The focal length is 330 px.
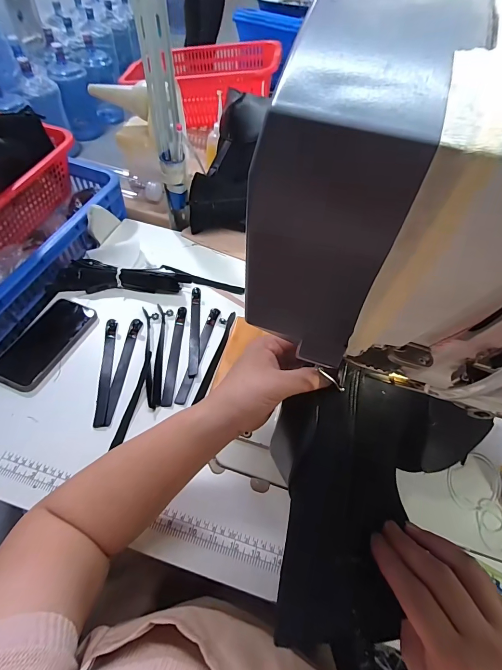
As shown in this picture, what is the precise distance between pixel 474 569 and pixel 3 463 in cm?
49.0

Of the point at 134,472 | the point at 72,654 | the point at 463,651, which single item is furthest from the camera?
the point at 134,472

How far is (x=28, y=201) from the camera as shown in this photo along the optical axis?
1.933ft

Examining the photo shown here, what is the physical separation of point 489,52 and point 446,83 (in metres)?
0.016

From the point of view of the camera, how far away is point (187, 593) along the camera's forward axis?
0.418m

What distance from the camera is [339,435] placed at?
0.879ft

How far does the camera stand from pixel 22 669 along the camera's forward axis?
191 millimetres

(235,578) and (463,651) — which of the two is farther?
(235,578)

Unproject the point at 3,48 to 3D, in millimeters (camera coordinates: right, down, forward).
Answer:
(-1170, -1352, 1566)

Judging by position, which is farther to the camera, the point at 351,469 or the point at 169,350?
the point at 169,350

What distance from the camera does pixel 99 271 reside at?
560 millimetres

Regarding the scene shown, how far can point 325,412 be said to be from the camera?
0.278 meters

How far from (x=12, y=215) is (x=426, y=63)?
675 millimetres

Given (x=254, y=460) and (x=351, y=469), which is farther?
(x=254, y=460)

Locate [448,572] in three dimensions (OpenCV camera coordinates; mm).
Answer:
(131, 157, 220)

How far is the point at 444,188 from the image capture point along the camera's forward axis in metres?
0.090

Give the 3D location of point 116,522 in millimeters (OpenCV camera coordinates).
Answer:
(-120, 168, 298)

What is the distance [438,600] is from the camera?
21.0cm

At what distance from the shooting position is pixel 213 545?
381 mm

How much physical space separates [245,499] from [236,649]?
0.157 m

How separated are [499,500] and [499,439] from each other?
3.00 inches

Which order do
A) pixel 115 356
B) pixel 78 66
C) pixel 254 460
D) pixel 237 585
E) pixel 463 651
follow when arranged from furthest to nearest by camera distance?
1. pixel 78 66
2. pixel 115 356
3. pixel 254 460
4. pixel 237 585
5. pixel 463 651

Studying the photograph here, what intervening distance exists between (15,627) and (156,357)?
1.090 ft
